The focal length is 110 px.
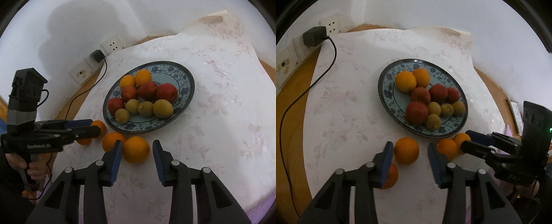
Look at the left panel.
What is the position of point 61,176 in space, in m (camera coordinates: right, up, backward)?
(-0.057, -0.045, -0.054)

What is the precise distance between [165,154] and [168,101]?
2.83 inches

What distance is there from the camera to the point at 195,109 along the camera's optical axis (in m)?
0.139

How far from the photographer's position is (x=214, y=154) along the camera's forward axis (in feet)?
0.313

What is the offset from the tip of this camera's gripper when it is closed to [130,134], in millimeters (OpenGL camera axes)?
(-13, 6, -35)

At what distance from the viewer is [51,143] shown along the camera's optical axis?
0.086 meters

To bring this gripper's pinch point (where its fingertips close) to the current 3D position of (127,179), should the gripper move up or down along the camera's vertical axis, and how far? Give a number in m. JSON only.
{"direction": "down", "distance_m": 0.051}

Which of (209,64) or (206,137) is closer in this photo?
(206,137)

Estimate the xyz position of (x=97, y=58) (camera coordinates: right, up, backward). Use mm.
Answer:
(-153, 214, -338)

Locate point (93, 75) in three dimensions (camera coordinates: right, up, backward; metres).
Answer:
(-0.199, 0.180, -0.423)

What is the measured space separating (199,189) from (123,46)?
0.542 metres

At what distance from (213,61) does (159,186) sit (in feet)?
0.855

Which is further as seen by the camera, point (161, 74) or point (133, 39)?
point (133, 39)

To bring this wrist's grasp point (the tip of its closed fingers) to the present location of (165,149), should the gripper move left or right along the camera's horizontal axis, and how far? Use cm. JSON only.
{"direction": "right", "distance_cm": 3.5}

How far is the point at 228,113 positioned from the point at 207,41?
0.874 ft

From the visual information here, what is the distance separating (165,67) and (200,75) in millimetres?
75

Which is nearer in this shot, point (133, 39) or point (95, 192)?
point (95, 192)

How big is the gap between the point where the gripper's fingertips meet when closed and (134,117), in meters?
0.054

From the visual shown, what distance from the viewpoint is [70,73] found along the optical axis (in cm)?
36.4

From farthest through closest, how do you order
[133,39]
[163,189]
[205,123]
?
[133,39] > [205,123] > [163,189]

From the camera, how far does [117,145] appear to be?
0.105 meters

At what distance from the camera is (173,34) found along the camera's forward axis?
0.326 metres

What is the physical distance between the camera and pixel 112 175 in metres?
0.068

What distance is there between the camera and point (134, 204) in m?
0.101

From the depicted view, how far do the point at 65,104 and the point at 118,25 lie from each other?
444 millimetres

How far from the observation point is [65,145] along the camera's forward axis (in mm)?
239

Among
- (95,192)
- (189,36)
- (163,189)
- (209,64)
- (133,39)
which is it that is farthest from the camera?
(133,39)
